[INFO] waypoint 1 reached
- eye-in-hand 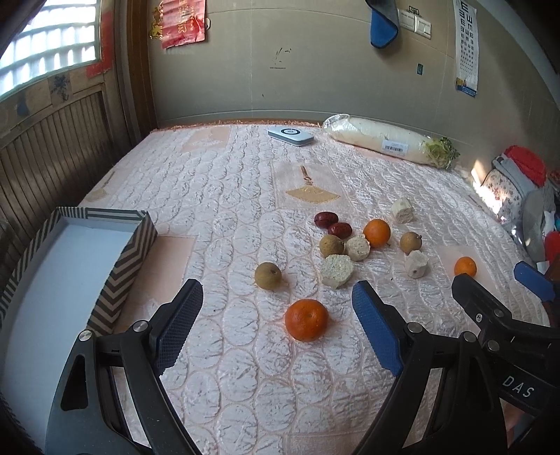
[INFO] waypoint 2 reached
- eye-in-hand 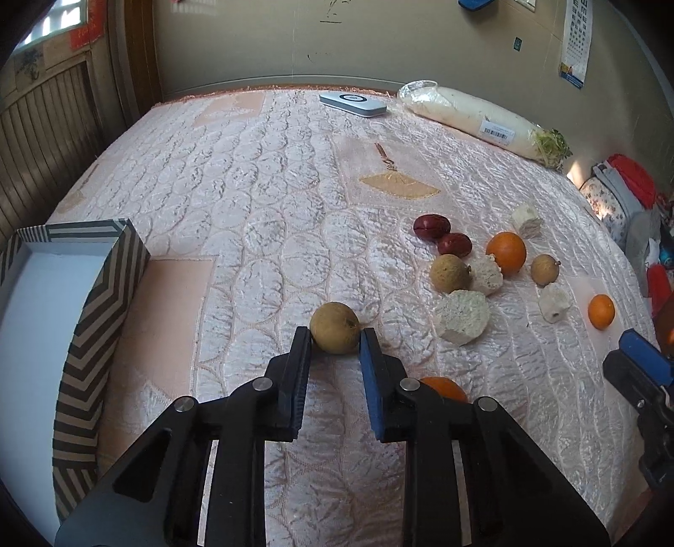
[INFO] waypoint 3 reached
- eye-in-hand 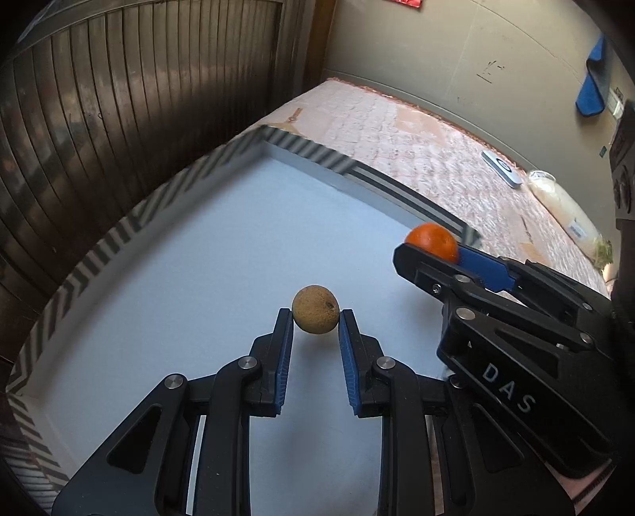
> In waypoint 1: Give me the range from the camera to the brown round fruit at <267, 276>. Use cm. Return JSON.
{"result_cm": 17.8}
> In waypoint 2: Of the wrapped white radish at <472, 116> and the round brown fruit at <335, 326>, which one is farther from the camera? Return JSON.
{"result": "wrapped white radish"}
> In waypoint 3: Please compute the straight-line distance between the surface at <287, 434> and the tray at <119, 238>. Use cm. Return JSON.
{"result_cm": 17.8}
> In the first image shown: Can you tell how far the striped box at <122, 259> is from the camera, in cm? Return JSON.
{"result_cm": 16.3}
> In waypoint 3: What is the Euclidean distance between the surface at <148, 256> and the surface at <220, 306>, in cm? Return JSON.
{"result_cm": 7.2}
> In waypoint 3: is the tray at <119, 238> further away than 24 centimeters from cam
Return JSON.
{"result": false}
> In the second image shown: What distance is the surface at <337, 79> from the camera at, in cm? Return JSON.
{"result_cm": 54.4}
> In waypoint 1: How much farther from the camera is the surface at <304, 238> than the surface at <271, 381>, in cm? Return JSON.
{"result_cm": 10.8}
